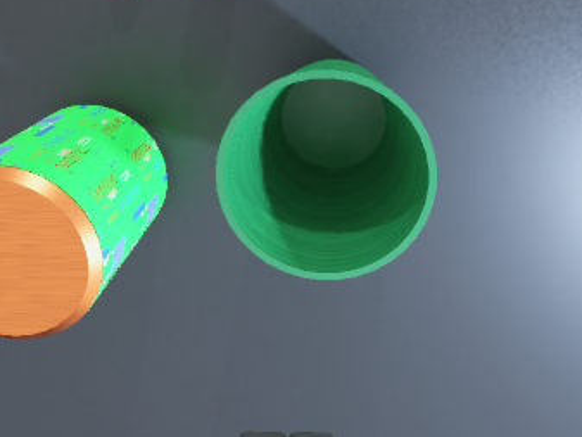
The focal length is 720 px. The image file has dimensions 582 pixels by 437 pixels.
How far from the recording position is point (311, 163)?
1.222 ft

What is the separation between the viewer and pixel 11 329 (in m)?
0.298

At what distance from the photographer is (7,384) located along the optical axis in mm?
443

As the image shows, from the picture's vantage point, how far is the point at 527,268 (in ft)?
1.274

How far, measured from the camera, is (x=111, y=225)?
299mm

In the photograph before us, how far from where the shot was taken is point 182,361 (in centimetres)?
42.8

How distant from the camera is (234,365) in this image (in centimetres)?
42.6

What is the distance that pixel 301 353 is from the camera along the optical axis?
41.9 cm

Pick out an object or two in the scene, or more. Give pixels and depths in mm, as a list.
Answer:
- can (40, 221): 280 mm
- cup (327, 173): 367 mm
